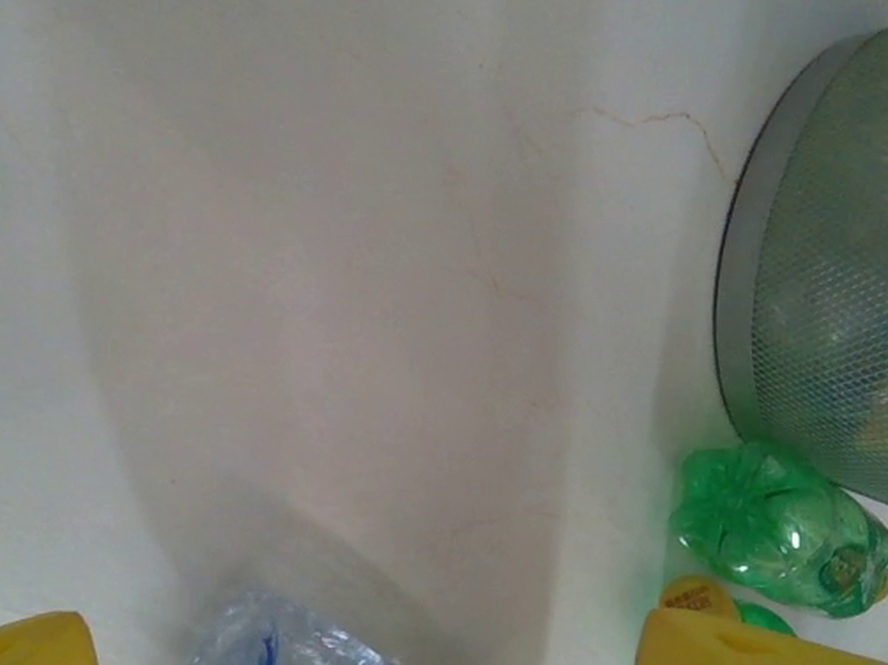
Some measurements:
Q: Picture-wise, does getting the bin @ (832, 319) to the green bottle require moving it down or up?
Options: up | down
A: down
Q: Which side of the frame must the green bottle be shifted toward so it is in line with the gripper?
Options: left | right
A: left
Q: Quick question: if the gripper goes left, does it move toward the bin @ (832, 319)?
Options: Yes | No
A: No
